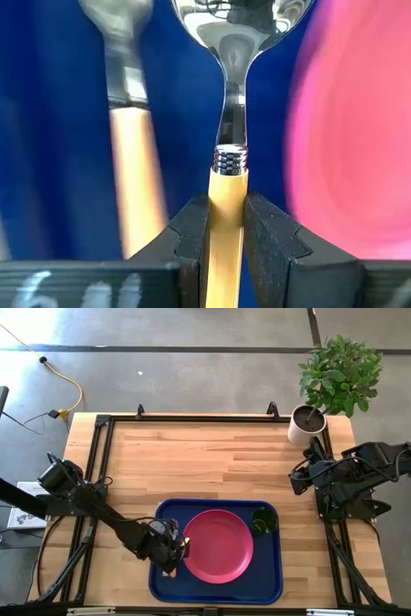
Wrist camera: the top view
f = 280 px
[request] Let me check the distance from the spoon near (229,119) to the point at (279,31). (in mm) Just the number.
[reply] 29
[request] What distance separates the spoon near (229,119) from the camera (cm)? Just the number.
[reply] 8.9
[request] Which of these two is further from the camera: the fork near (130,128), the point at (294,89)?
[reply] point at (294,89)
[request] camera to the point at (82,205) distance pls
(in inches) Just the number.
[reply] 4.7
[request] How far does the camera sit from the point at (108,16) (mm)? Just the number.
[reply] 99
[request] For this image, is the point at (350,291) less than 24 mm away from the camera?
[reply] nope
